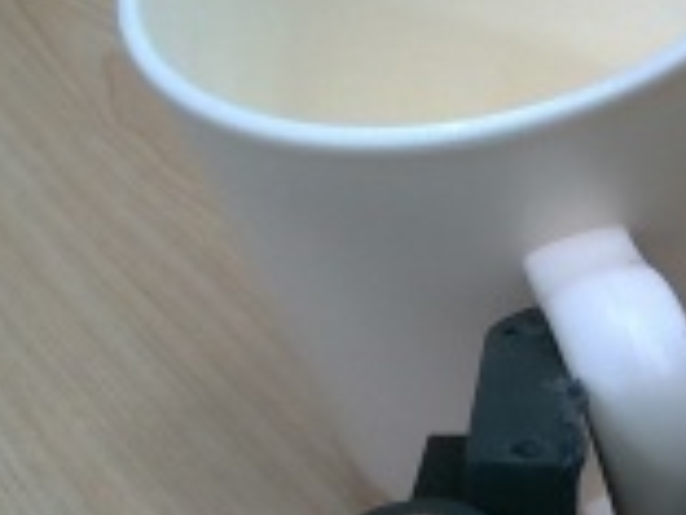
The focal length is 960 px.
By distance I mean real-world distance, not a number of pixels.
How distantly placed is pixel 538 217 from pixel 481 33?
8.9 centimetres

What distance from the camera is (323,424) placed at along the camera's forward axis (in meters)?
0.185

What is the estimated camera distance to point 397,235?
0.311 feet

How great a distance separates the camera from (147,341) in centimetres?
21.4

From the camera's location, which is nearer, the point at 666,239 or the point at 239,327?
the point at 666,239

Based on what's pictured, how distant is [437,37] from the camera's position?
0.171 metres

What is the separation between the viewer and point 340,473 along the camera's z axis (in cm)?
17.6

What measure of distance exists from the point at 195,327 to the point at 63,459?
36mm

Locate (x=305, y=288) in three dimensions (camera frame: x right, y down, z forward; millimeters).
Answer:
(-4, 4, 111)

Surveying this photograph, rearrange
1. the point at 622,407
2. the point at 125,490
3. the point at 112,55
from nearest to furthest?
the point at 622,407
the point at 125,490
the point at 112,55

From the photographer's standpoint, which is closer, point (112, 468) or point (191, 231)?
point (112, 468)

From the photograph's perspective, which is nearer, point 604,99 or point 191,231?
point 604,99

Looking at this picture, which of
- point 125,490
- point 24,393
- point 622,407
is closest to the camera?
point 622,407

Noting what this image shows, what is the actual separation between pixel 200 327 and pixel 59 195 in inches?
2.56

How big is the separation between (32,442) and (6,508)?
0.014 meters

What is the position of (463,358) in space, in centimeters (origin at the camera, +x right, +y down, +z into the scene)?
(1.4, 1.2, 11.0)

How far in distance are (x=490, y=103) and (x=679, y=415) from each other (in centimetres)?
10.8

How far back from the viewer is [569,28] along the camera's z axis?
0.556 ft

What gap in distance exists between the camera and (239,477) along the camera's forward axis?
7.22 inches

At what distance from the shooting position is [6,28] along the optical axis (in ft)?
1.049

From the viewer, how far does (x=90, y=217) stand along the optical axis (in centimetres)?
24.7

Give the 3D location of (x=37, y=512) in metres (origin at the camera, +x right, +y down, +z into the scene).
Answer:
(-0.055, 0.048, 0.193)

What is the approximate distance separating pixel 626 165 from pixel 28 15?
0.269 metres
